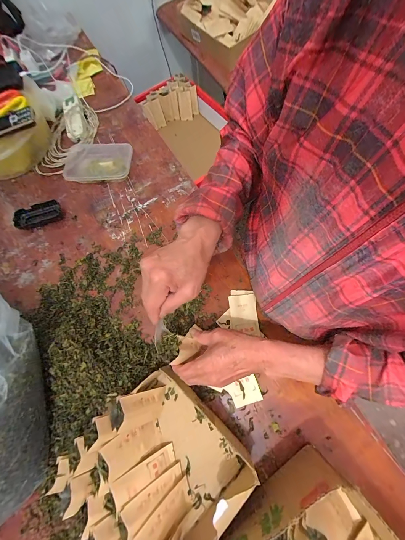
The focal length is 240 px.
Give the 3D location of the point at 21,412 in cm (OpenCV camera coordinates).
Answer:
(-28.0, 22.1, 36.8)

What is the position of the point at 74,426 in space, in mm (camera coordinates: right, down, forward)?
(-227, 278, 422)

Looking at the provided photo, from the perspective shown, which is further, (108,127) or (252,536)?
(108,127)

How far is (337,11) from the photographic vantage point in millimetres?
170

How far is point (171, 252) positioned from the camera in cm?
31.2

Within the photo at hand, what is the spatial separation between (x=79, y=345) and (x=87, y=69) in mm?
831

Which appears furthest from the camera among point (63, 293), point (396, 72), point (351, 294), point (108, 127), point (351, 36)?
point (108, 127)

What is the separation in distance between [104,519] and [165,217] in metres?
0.538

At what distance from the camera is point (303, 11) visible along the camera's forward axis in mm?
193

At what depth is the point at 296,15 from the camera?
200mm

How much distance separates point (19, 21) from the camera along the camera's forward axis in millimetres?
708

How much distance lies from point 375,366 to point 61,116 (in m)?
0.910

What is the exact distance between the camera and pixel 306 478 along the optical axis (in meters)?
0.329

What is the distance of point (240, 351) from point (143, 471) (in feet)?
0.806

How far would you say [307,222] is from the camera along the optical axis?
253mm

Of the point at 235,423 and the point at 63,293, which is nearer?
the point at 235,423

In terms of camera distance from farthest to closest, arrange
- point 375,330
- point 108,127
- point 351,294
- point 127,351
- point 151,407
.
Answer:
1. point 108,127
2. point 127,351
3. point 151,407
4. point 375,330
5. point 351,294

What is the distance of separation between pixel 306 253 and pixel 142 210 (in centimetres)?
42.9

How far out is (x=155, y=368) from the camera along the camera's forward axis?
0.438 m

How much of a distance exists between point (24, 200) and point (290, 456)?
808 millimetres

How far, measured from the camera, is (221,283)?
51.9 cm

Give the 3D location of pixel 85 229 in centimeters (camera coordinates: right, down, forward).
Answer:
(-28.5, -9.8, 58.2)
